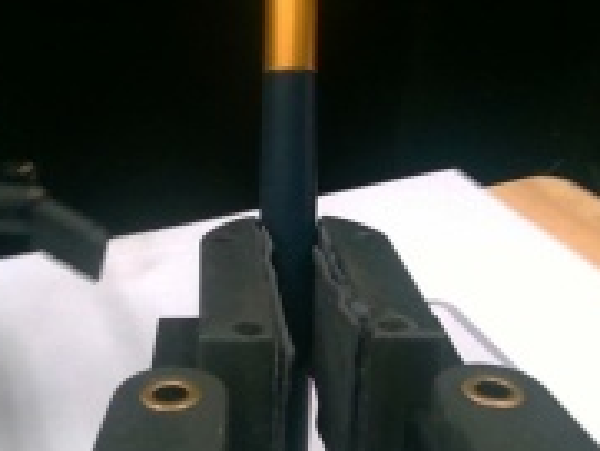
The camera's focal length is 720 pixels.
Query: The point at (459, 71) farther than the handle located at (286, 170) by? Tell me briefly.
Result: Looks like 127.9 cm.
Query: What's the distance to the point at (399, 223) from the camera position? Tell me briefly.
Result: 52.4 cm or so.
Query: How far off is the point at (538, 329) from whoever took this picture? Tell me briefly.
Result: Looks like 42.2 cm.
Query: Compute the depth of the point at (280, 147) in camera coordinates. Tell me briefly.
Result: That's 8.7 cm.
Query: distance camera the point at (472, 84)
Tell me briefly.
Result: Looks like 139.3 cm.
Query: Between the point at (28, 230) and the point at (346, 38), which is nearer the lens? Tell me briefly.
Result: Going with the point at (28, 230).
